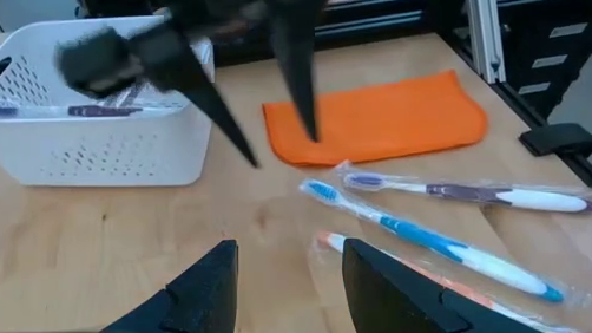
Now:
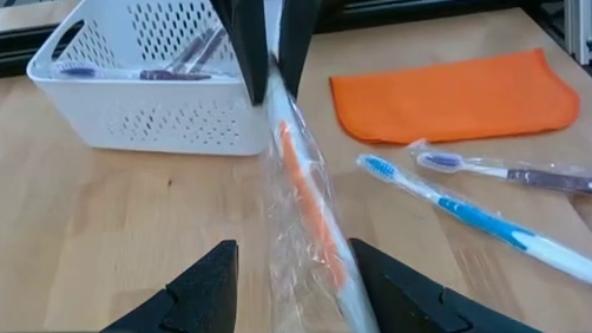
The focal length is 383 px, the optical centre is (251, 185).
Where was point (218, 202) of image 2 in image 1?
[153, 234]
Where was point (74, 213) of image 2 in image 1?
[3, 255]
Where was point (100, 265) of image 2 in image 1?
[30, 308]
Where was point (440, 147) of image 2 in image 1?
[363, 166]
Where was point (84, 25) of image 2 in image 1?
[11, 62]
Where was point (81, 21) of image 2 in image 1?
[9, 58]
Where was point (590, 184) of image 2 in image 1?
[497, 195]
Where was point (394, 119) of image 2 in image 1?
[322, 142]
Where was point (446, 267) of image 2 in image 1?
hidden
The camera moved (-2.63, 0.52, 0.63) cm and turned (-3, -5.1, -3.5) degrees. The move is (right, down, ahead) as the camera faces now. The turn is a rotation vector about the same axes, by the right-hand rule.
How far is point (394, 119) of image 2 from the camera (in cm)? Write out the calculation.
Same point in image 1: (322, 142)
Lens distortion: small
With the camera's turn undone = (322, 142) rotated by (3, 5.1, 3.5) degrees = (362, 126)
Disparity in x = 362 - 394 = -32 px
Pixels from centre = 362 - 251 = 111 px
Depth = (focal length · move right - pixels from centre · move ahead) / disparity = (383 · (-2.63) - 111 · 0.63) / (-32) = (-1007.29 - 69.93) / (-32) = -1077.22 / (-32) = 33.7 cm
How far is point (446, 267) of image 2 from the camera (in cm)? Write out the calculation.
Same point in image 1: hidden, so can't triangulate
Depth ≈ 24.9 cm
